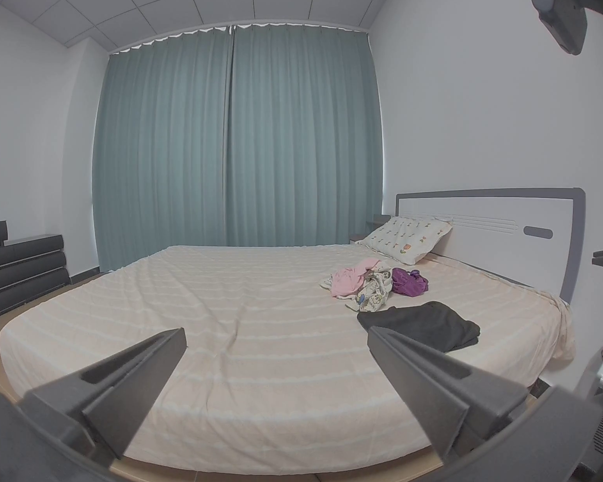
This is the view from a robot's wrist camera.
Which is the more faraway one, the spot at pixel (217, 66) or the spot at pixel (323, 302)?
the spot at pixel (217, 66)

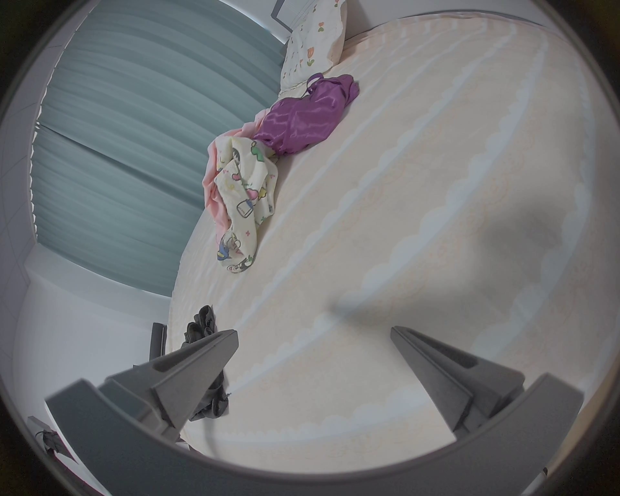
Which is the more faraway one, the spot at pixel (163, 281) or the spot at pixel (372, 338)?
the spot at pixel (163, 281)

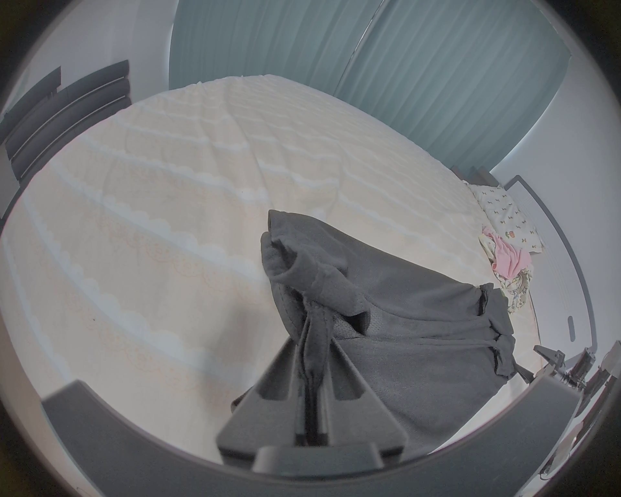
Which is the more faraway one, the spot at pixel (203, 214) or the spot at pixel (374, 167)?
the spot at pixel (374, 167)

